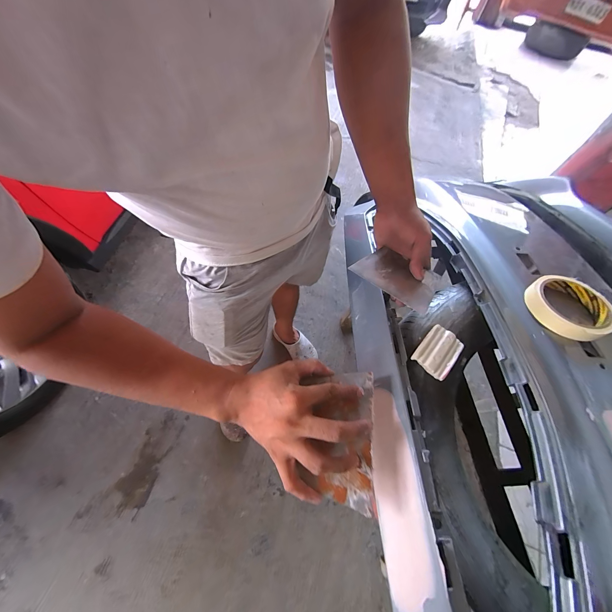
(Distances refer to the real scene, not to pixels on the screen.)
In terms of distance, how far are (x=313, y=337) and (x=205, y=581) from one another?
37.62 inches

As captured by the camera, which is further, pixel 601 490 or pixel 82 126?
pixel 601 490

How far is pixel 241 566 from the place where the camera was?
89.6 centimetres

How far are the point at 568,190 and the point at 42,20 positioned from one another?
0.964 m

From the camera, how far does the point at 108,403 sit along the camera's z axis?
107.8 cm

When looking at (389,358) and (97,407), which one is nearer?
(389,358)

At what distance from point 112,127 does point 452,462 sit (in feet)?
1.582

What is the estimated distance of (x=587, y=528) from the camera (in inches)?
9.53

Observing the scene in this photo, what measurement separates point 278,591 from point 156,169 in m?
1.275

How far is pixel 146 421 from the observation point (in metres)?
1.060

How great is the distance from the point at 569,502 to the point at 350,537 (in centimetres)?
91.8

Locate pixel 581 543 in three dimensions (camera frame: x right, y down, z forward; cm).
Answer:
(25.6, 22.1, 24.1)

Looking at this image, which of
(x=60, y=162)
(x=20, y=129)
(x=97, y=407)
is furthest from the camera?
(x=97, y=407)

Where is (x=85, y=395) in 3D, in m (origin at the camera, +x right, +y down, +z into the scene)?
(-0.929, 0.376, 1.090)

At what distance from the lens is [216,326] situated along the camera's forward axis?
0.502 m

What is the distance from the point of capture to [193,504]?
967 mm

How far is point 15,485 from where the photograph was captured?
0.972 metres

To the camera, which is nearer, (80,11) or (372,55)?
(80,11)

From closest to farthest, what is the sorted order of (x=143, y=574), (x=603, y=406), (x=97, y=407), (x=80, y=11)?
(x=80, y=11) < (x=603, y=406) < (x=143, y=574) < (x=97, y=407)

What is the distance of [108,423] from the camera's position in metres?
1.053

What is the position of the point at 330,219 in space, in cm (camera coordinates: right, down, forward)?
(5.2, -18.1, 54.4)

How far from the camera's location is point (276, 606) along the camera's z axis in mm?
866

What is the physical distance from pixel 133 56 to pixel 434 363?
1.336ft
